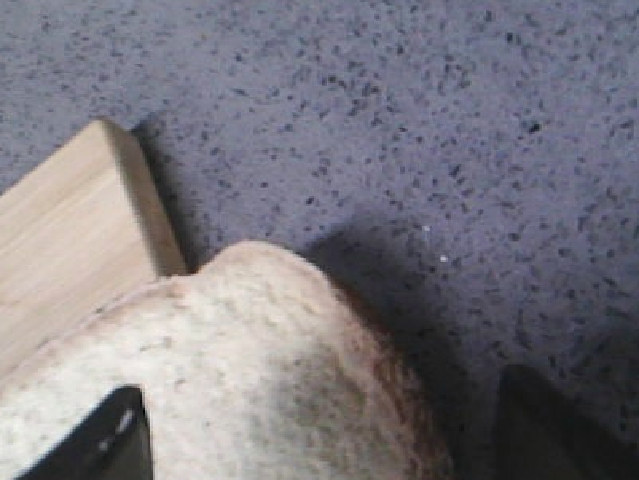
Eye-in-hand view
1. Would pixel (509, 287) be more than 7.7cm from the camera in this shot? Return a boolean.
True
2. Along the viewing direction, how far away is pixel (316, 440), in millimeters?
Approximately 149mm.
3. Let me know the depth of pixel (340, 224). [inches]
Approximately 7.9in.
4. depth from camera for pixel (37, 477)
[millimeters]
Approximately 87mm.
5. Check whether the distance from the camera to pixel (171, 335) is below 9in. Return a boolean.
True
